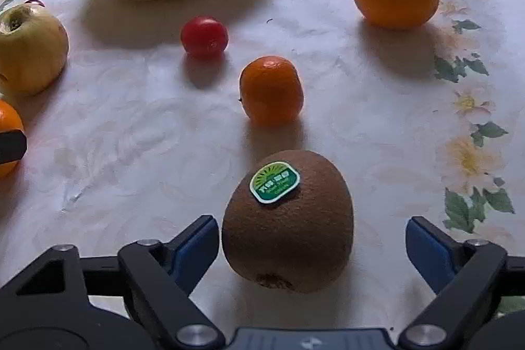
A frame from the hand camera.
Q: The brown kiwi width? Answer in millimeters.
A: I'd say 41 mm.
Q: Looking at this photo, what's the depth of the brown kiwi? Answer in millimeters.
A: I'd say 113 mm.
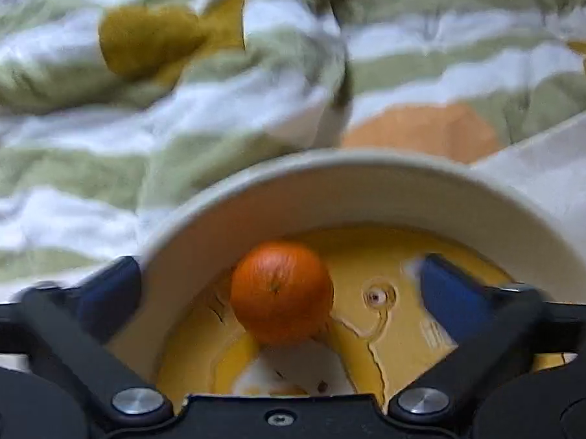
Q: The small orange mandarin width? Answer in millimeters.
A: I'd say 35 mm.
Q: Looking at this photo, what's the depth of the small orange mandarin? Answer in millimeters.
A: I'd say 151 mm.
